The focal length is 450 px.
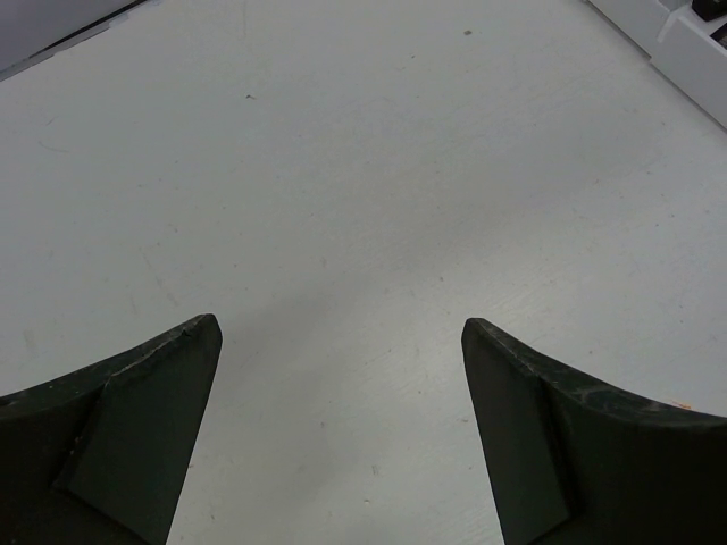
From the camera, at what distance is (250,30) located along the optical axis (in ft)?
1.423

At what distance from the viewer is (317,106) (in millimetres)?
392

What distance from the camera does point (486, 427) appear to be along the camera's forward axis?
123 mm

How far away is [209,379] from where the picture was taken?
0.143 meters

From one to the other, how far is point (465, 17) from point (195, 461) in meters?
0.435

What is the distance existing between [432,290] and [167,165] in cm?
25.3

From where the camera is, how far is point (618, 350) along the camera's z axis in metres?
0.296

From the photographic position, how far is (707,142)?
1.115 feet

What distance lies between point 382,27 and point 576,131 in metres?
0.201

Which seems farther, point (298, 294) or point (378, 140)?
point (378, 140)

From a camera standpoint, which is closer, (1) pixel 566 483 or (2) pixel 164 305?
(1) pixel 566 483

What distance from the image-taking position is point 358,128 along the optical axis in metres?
0.379

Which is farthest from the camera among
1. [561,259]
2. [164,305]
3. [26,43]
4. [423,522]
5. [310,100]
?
[26,43]

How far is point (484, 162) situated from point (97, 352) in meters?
0.335

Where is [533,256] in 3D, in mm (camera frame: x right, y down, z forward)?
(130, -15, 325)

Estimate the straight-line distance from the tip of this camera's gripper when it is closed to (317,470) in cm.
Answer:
18.1

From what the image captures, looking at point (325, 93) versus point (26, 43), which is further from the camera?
point (26, 43)

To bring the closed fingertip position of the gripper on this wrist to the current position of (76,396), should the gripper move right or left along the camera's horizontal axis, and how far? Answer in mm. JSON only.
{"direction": "left", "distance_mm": 44}

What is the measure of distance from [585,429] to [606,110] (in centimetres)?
37.1

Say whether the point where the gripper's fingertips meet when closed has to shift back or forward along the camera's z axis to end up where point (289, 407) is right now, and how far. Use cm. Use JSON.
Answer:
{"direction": "forward", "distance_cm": 15.8}

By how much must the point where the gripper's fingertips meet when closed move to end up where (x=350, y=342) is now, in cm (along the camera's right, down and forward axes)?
(0.2, 3.0, 16.9)

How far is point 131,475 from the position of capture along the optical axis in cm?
9.4

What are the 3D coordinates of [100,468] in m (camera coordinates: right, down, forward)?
(-0.048, 0.036, 0.083)

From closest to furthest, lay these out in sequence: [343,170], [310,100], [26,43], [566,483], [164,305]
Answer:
[566,483] < [164,305] < [343,170] < [310,100] < [26,43]

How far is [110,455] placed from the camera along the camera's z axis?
8.7 centimetres

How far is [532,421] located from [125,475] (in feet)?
0.278

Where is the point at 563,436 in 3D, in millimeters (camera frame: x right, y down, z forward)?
(36, 28, 77)
